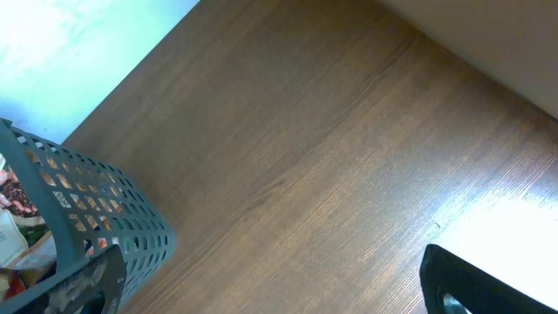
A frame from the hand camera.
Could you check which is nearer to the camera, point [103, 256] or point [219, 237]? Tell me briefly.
Point [103, 256], it seems.
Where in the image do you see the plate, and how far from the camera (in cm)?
This image doesn't seem to have a plate in it.
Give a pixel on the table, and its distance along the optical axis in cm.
[331, 157], 51 centimetres
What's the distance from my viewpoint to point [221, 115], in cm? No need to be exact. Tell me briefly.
Point [221, 115] sits about 56 centimetres away.
